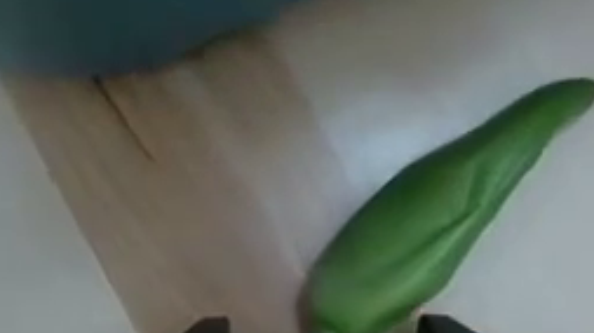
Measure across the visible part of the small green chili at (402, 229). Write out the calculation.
Actual size ≈ 1.6 cm
Edges: (370, 197), (451, 278)
Size in the image = √((451 - 370)² + (278 - 197)²) = 115 px
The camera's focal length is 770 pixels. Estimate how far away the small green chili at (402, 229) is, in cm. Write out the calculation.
Depth = focal length · actual size / size in the image = 770 · 1.6 / 115 = 10.7 cm
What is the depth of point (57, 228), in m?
0.112
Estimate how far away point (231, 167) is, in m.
0.115
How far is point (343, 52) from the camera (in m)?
0.119
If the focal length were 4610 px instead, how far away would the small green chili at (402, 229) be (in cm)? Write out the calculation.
Depth = focal length · actual size / size in the image = 4610 · 1.6 / 115 = 64.1 cm
